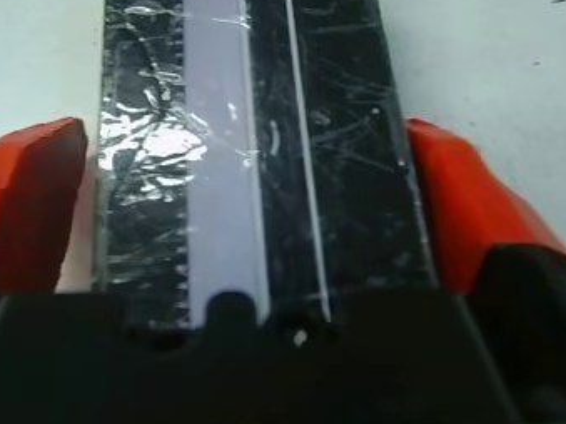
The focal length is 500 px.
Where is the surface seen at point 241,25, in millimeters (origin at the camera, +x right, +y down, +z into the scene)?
(-9, -39, 104)

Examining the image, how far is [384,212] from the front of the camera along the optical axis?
9.2 cm

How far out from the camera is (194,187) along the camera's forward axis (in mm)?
93

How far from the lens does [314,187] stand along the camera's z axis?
93 millimetres

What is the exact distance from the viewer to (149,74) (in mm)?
100

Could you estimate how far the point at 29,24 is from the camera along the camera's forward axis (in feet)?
0.49

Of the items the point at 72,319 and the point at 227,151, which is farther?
the point at 227,151

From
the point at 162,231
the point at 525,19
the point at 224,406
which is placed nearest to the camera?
the point at 224,406

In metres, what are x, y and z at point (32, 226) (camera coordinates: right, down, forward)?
(-0.049, 0.003, 0.094)

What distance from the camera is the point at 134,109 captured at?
0.10 m

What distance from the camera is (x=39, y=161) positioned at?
0.316 feet

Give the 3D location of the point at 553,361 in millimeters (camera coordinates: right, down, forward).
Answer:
(37, 21, 75)

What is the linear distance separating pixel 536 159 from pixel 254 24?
0.282 ft

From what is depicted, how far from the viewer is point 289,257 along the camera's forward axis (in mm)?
89

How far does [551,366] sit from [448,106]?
0.284 ft

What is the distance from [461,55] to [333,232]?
0.09m

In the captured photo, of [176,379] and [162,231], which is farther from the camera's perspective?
[162,231]

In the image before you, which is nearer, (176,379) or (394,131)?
(176,379)

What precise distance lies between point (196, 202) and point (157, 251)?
0.01 meters

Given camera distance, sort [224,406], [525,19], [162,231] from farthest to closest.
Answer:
1. [525,19]
2. [162,231]
3. [224,406]

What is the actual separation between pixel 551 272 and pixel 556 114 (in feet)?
0.28

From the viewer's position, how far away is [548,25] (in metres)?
0.15
